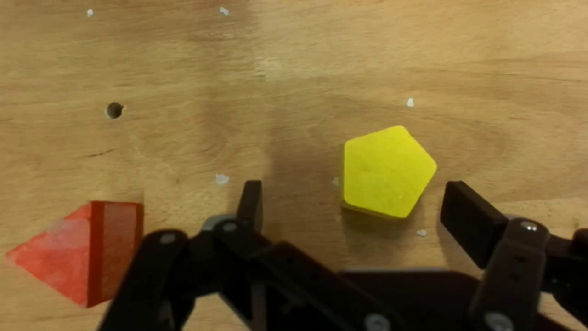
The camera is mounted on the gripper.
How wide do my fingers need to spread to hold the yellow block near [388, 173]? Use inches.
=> Roughly 1.5 in
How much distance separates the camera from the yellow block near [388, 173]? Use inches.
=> Roughly 5.6 in
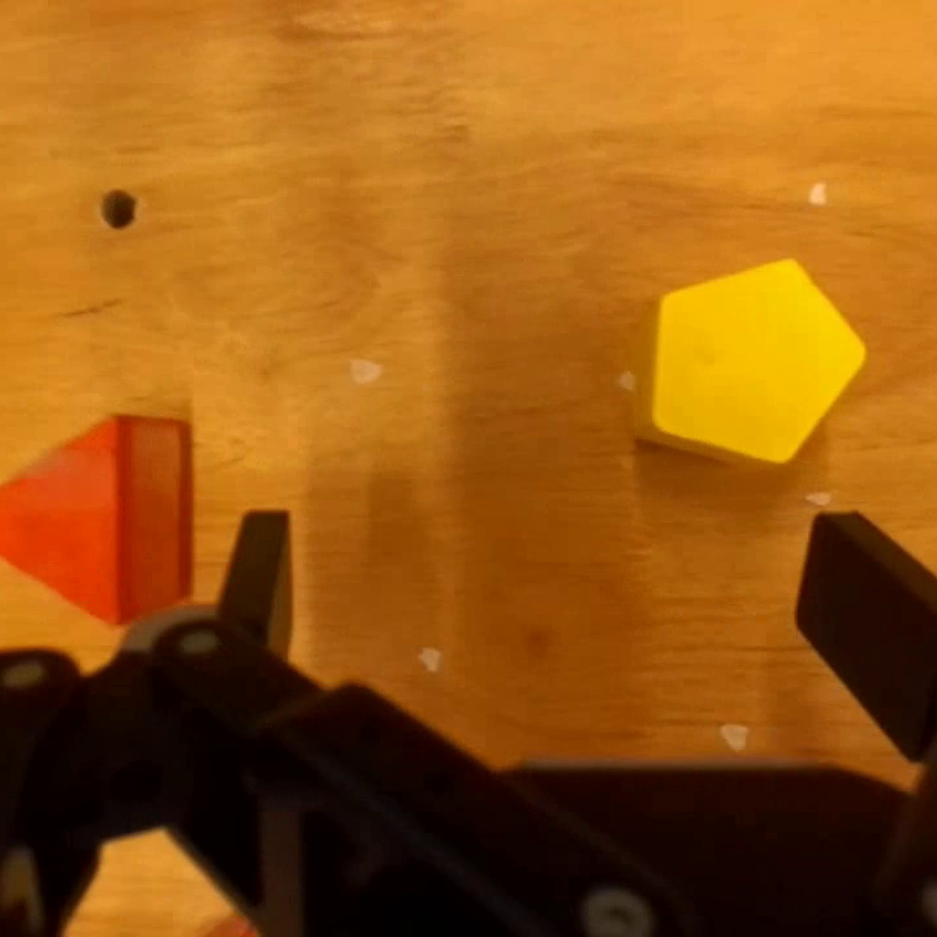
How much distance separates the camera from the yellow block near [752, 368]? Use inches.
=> Roughly 7.2 in
